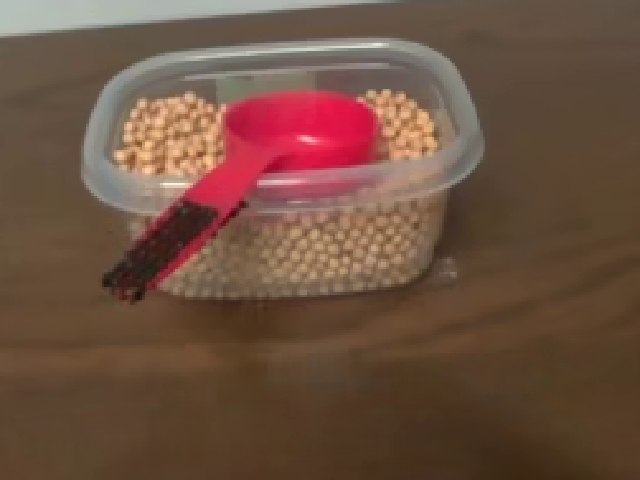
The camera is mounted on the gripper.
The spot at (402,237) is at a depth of 336 mm.
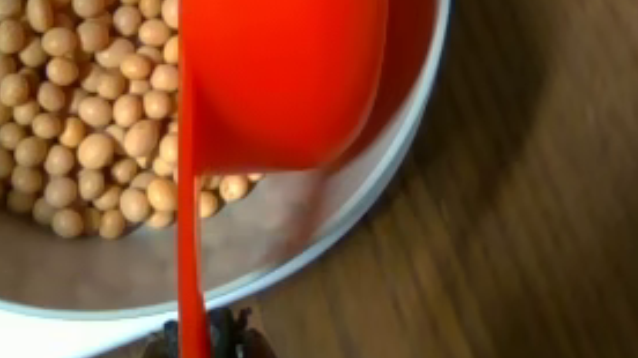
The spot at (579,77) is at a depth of 225 mm.
